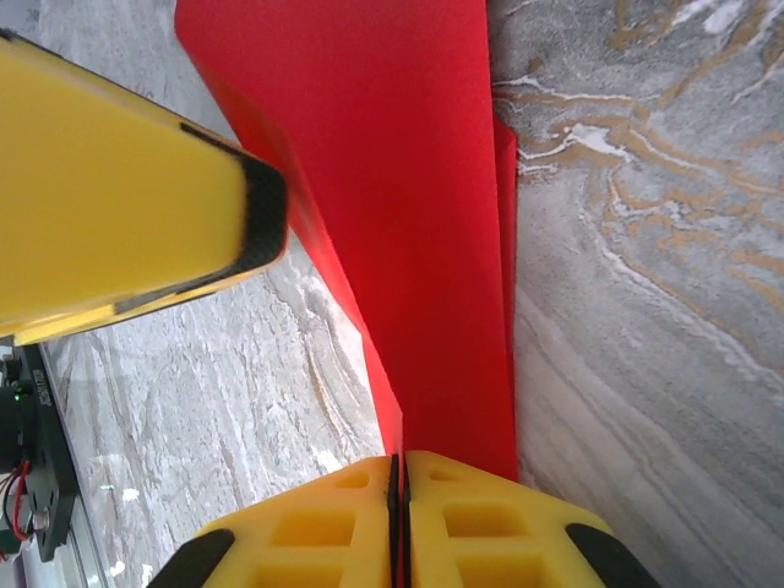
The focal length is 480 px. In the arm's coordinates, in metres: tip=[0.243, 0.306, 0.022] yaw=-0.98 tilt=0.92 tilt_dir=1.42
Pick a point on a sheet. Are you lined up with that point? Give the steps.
Sheet: pixel (417, 221)
Going straight down, the gripper lands at: (427, 467)
Error right in the picture ~ 0.007 m (as if seen from straight overhead; perspective puts the point's pixel left of the landing spot)
Error up in the picture ~ 0.050 m
Picture right, in the arm's axes = (cos(yaw), sin(yaw)) = (cos(-0.98), sin(-0.98)) = (0.557, -0.830)
Picture up, in the arm's axes = (-sin(yaw), cos(yaw)) = (0.830, 0.557)
Move = error right * picture right + error up * picture up = 0.007 * (0.557, -0.830) + 0.050 * (0.830, 0.557) = (0.045, 0.022) m
New position = tip + move = (0.243, 0.306) + (0.045, 0.022) = (0.288, 0.328) m
Distance to move = sqrt(0.045**2 + 0.022**2) = 0.050 m
Lined up (within 0.02 m)? 0.050 >= 0.02, so no
